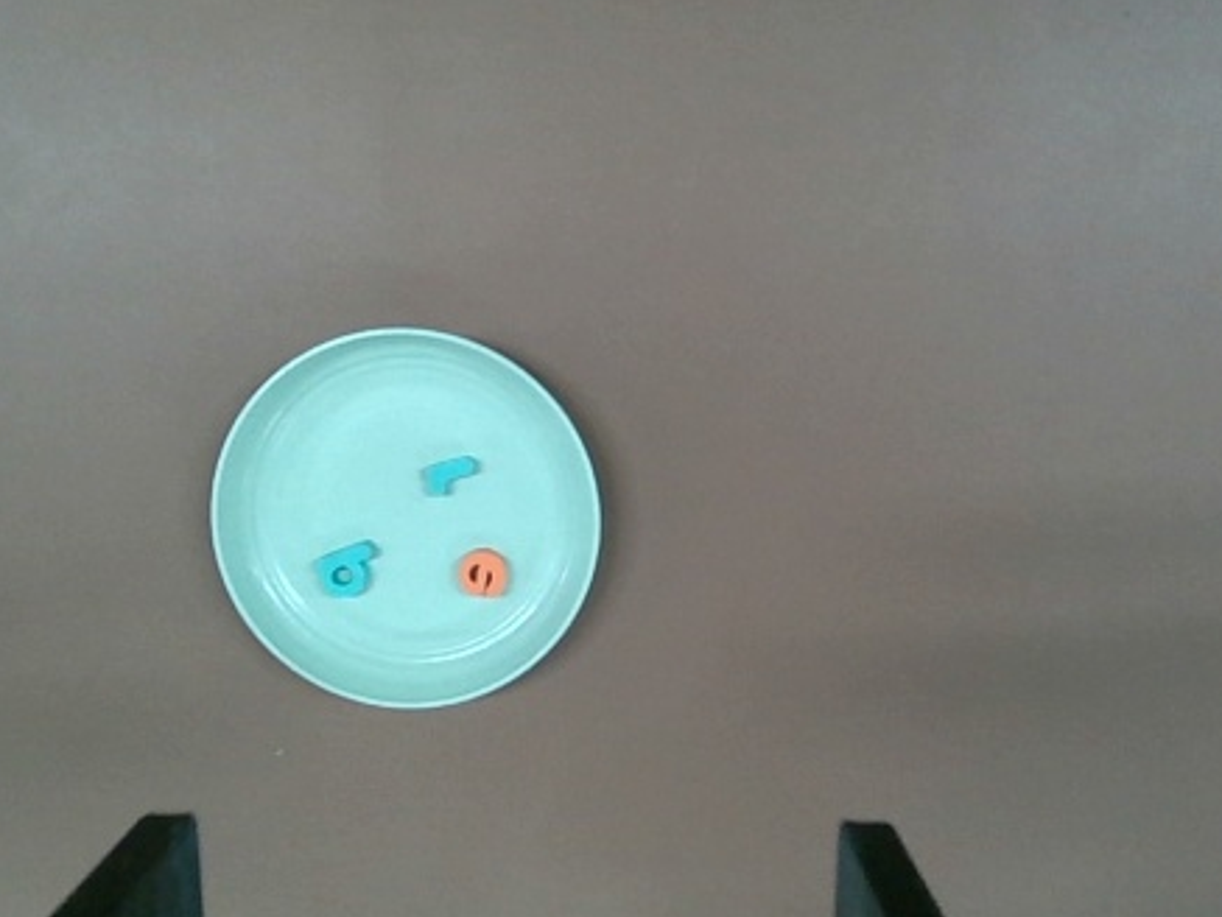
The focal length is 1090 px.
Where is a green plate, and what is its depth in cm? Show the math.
Position in the image: (328, 454)
Opposite edges: (213, 518), (599, 518)
Size in pixels = 599 - 213 = 386 px
Physical size ~ 19.9 cm
Distance = focal length * physical size / size in pixels = 1090 * 19.9 / 386 = 56.2 cm
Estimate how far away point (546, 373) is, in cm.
56.7
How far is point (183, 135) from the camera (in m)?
0.551
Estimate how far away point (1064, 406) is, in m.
0.566
